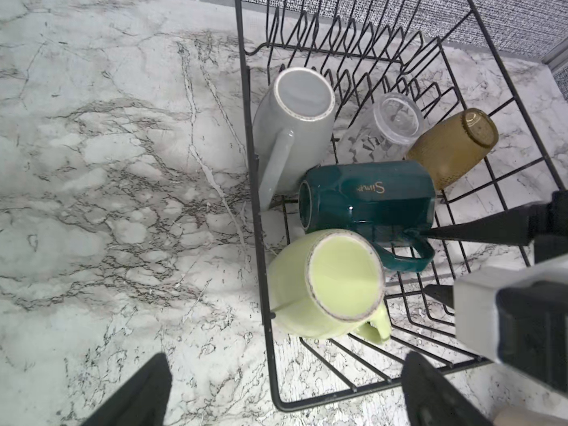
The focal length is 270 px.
Which way does the amber tumbler travel if it's shoved outward, away from the photo's middle, left or right? Format: JSON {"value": "right"}
Suppose someone mistakenly exchanged the positions of the amber tumbler and the pale yellow-green mug @ (325, 294). Would the pale yellow-green mug @ (325, 294) end up on the left or right of the amber tumbler from this camera's view? Format: JSON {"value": "right"}
Pulling the dark teal mug @ (376, 199) to centre it in the picture: is the leading edge its right or left side? Format: JSON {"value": "left"}
Using a heat-style depth colormap where near is light and far is dark, would the amber tumbler or the pale yellow-green mug @ (325, 294) be the lighter patch? Answer the pale yellow-green mug @ (325, 294) or the amber tumbler. Format: JSON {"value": "the pale yellow-green mug"}
Were the photo printed and hung upside down on a wall, which of the pale yellow-green mug @ (325, 294) or the amber tumbler would be seen nearer the ceiling? Format: JSON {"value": "the pale yellow-green mug"}
